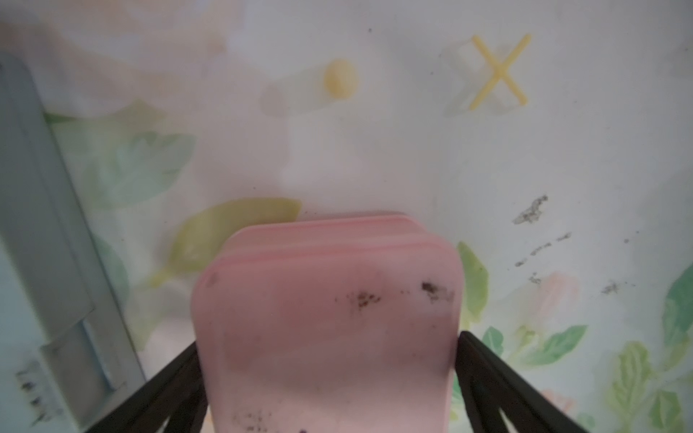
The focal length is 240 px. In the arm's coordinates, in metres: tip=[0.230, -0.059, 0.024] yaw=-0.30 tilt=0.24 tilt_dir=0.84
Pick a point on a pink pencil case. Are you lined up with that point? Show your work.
Pink pencil case: at (326, 304)
Where the gripper would land: (339, 346)
Offset right in the picture ~ -0.005 m
Offset up in the picture ~ 0.029 m
Picture right, in the arm's axes = (cos(yaw), sin(yaw)) = (cos(-0.30), sin(-0.30)) = (0.955, -0.296)
Picture up, in the arm's axes = (-sin(yaw), cos(yaw)) = (0.296, 0.955)
Move = offset right * picture right + offset up * picture up = -0.005 * (0.955, -0.296) + 0.029 * (0.296, 0.955) = (0.004, 0.029) m
Goal = tip + move = (0.230, -0.059) + (0.004, 0.029) = (0.234, -0.030) m
Distance to move = sqrt(0.004**2 + 0.029**2) = 0.029 m
Lined up (within 0.02 m)? 0.029 >= 0.02, so no
